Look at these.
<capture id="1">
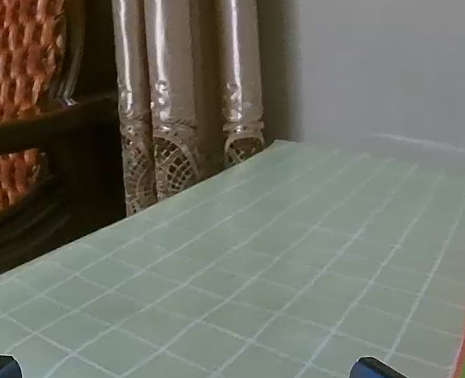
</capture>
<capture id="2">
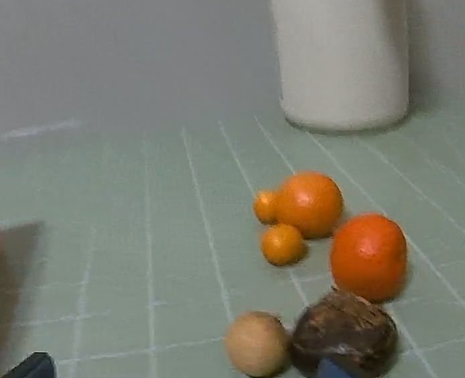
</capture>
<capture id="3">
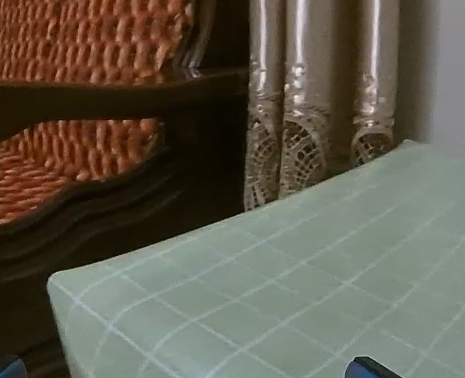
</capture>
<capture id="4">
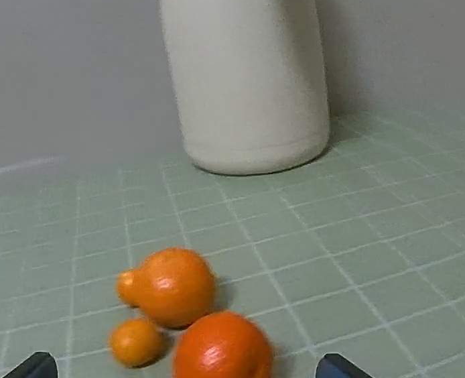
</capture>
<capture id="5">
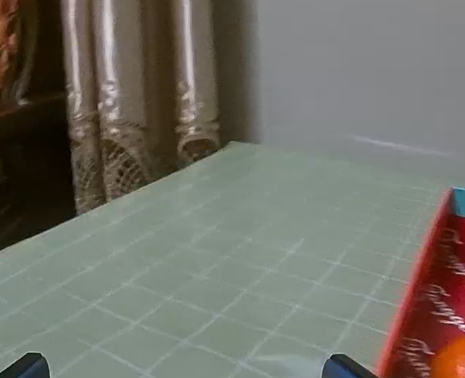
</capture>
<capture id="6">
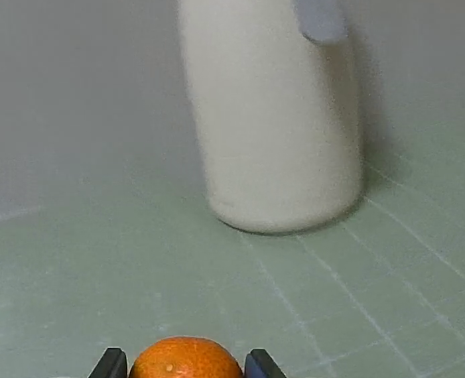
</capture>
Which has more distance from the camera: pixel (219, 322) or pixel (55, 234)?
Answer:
pixel (55, 234)
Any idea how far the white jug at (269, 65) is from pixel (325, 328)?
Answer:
6.6 inches
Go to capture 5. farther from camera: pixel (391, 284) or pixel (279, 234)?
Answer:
pixel (279, 234)
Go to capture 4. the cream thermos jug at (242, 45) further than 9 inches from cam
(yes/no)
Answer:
yes
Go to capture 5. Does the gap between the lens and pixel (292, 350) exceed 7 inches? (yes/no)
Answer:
yes
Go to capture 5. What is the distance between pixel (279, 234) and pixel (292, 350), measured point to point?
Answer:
5.9 inches
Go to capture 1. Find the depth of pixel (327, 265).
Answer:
14.3 inches
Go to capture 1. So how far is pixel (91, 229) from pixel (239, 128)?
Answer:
11.7 inches
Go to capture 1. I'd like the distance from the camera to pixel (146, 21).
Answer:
26.6 inches
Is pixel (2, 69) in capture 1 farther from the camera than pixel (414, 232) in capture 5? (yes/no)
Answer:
yes
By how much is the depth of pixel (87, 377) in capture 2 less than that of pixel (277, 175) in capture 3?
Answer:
20.4 inches
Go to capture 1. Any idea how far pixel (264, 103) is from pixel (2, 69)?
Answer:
19.3 inches
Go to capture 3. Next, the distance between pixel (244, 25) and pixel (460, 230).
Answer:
20.0 inches
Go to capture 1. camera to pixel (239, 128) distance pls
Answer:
29.1 inches
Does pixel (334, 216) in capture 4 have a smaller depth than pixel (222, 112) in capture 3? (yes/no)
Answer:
yes
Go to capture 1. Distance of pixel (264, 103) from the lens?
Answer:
31.4 inches
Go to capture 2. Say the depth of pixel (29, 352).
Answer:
8.6 inches
